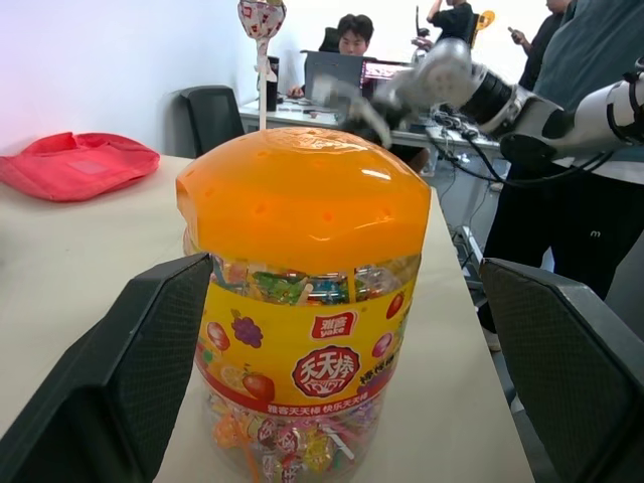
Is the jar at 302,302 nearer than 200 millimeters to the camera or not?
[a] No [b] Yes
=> [b] Yes
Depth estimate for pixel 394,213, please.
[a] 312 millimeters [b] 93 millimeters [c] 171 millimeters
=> [c] 171 millimeters
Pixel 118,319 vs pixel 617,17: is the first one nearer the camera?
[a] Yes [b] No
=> [a] Yes
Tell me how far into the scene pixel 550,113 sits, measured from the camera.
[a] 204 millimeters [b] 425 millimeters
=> [b] 425 millimeters
